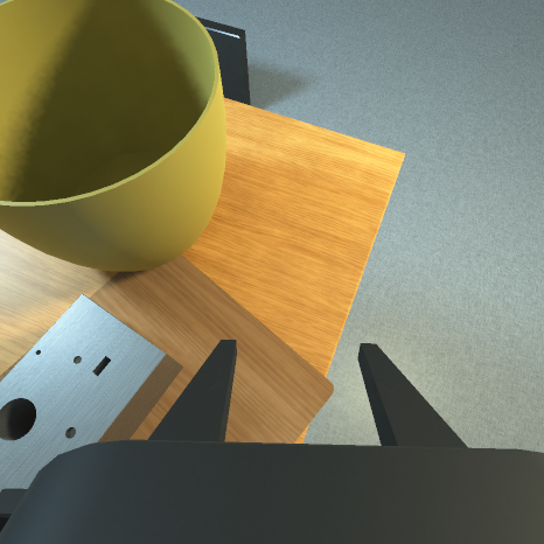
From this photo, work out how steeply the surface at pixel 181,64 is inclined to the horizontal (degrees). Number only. 85
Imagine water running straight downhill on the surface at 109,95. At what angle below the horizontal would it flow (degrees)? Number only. 77
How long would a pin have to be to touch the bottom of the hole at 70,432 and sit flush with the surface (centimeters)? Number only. 0.7
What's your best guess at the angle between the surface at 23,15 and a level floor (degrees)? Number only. 89
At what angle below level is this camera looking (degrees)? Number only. 65
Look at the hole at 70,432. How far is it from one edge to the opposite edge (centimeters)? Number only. 0.8
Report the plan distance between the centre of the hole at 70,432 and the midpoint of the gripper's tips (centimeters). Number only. 17.0
